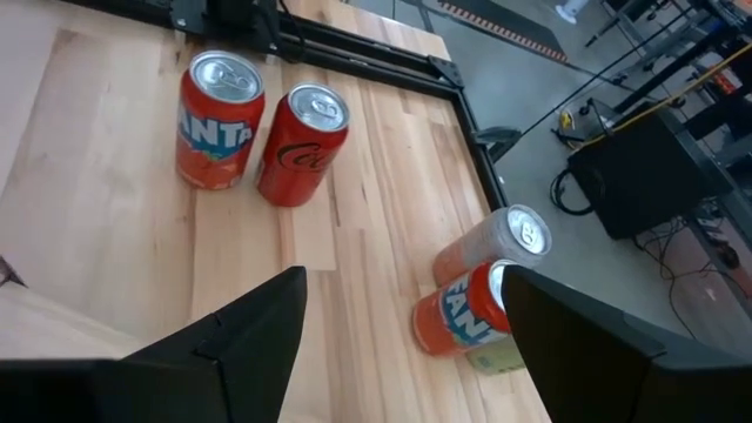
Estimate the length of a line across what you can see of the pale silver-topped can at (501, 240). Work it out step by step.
Actual size ≈ 12.6 cm
Edge pixels: (436, 255), (549, 230)
Apparent size = sqrt((549 - 436)^2 + (255 - 230)^2) = 116 px
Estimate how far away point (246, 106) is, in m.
0.293
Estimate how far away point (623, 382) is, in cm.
6.3
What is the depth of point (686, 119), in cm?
232.2
